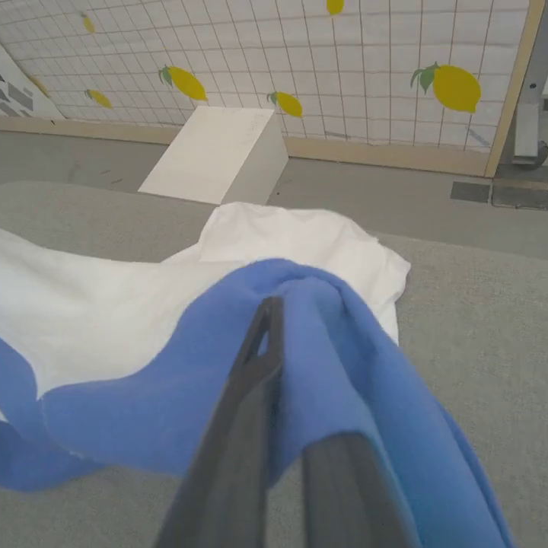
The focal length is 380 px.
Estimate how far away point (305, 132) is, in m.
0.884
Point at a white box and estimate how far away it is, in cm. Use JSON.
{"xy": [220, 166], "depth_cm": 80.9}
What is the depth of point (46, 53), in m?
0.991
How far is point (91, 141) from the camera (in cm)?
127.3
